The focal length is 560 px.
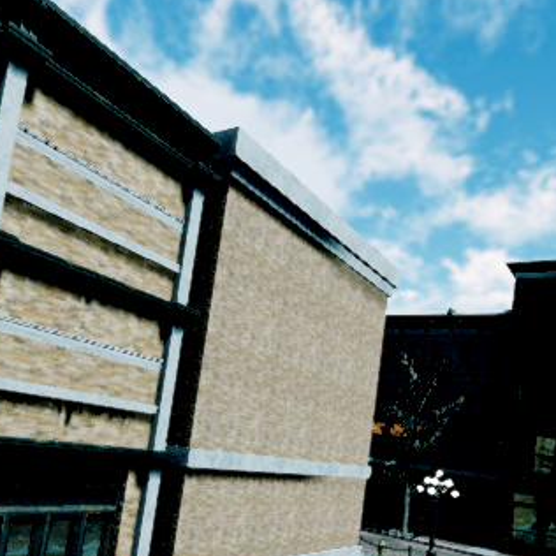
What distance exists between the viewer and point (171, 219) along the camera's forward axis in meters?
11.2

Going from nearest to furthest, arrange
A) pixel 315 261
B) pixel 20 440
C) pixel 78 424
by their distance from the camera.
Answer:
1. pixel 20 440
2. pixel 78 424
3. pixel 315 261

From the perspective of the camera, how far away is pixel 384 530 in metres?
27.9

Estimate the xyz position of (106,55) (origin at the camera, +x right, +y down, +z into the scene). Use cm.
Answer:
(-278, -345, 977)

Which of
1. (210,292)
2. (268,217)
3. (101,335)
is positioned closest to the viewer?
(101,335)

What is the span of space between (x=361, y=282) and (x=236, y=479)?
8.26m

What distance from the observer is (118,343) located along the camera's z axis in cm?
988

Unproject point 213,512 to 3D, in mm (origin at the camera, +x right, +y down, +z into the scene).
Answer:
(-1435, 5222, 11741)

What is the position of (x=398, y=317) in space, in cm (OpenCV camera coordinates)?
(795, 285, 3797)

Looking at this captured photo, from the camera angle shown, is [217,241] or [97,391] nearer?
[97,391]

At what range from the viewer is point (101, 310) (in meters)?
9.63

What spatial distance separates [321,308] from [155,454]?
7.50 m

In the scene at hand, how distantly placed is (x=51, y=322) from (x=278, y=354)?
21.8 feet

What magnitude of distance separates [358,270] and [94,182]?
32.9ft

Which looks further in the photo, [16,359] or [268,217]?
[268,217]

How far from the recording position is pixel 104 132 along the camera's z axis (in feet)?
33.0

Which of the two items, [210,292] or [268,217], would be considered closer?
[210,292]

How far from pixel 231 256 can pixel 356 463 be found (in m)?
8.92

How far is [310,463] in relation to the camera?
1513 centimetres

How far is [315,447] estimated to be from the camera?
1561cm

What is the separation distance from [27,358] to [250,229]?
21.2ft

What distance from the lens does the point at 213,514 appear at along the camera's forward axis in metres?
11.7

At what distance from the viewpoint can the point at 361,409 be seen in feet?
59.7
